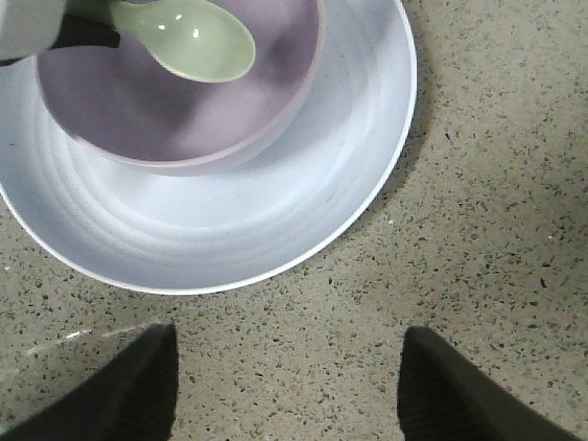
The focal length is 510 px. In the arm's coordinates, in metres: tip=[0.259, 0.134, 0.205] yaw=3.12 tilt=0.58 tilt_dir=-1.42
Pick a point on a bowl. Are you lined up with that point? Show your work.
Bowl: pixel (154, 120)
Going straight down, the gripper lands at: (315, 349)
Error right in the image ≈ -0.087 m
Error up in the image ≈ 0.118 m
Image right, in the arm's axes = (cos(yaw), sin(yaw)) = (cos(3.12), sin(3.12)) = (-1.000, 0.022)
Image up, in the arm's axes = (-sin(yaw), cos(yaw)) = (-0.022, -1.000)
Move = error right * image right + error up * image up = -0.087 * (-1.000, 0.022) + 0.118 * (-0.022, -1.000) = (0.084, -0.120) m
New position = tip + move = (0.259, 0.134) + (0.084, -0.120) = (0.343, 0.014) m
Distance to move = sqrt(0.084^2 + (-0.120)^2) = 0.146 m
Lined up (within 0.02 m)? 0.146 >= 0.02, so no
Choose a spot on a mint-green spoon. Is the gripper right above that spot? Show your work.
Mint-green spoon: pixel (193, 37)
Going straight down, the gripper lands at: (315, 349)
Error right in the image ≈ -0.051 m
Error up in the image ≈ 0.131 m
Image right, in the arm's axes = (cos(yaw), sin(yaw)) = (cos(3.12), sin(3.12)) = (-1.000, 0.022)
Image up, in the arm's axes = (-sin(yaw), cos(yaw)) = (-0.022, -1.000)
Move = error right * image right + error up * image up = -0.051 * (-1.000, 0.022) + 0.131 * (-0.022, -1.000) = (0.048, -0.132) m
New position = tip + move = (0.259, 0.134) + (0.048, -0.132) = (0.307, 0.002) m
Distance to move = sqrt(0.048^2 + (-0.132)^2) = 0.140 m
Lined up (within 0.02 m)? 0.140 >= 0.02, so no
